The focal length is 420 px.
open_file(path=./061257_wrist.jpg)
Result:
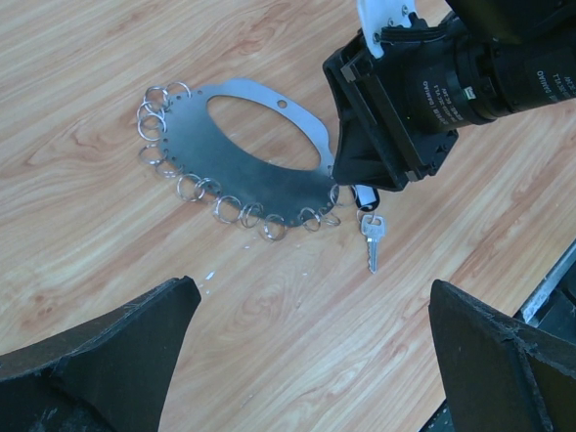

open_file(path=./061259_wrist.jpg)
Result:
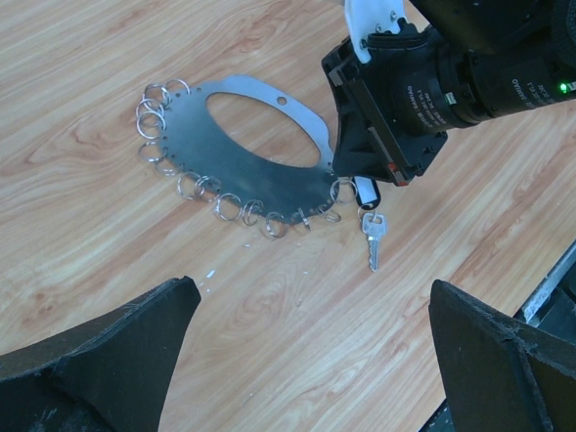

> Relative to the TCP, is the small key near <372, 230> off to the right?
yes
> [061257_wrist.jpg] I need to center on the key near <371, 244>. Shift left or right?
right
